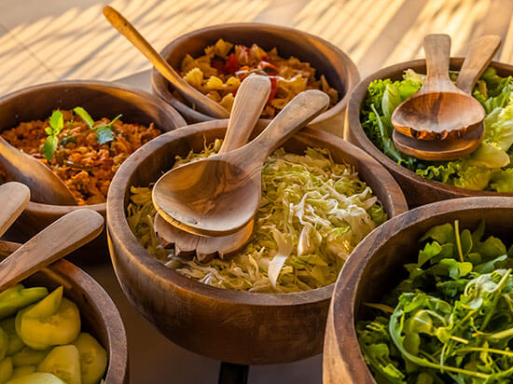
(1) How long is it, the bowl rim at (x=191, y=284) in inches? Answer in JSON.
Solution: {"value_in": 10.4}
